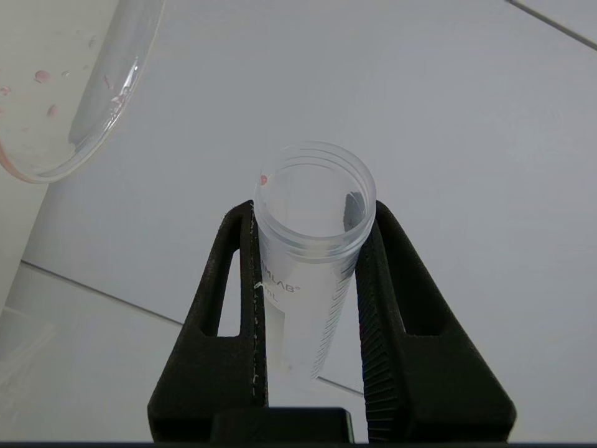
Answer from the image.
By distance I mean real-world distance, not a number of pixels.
How long would a straight line from pixel (74, 66) to pixel (183, 377) be?
318 millimeters
How long would a straight line from pixel (53, 364) to pixel (274, 99) be?
329 millimeters
How long would a straight line from pixel (178, 281) to pixel (543, 217) be?
361 millimeters
does pixel (183, 377) exceed 28 millimeters in distance from the camera
Yes
Does pixel (274, 99) lie farther from the camera than pixel (74, 66)?
Yes
Could you estimate how far pixel (543, 217) is from the camera?
411 millimeters
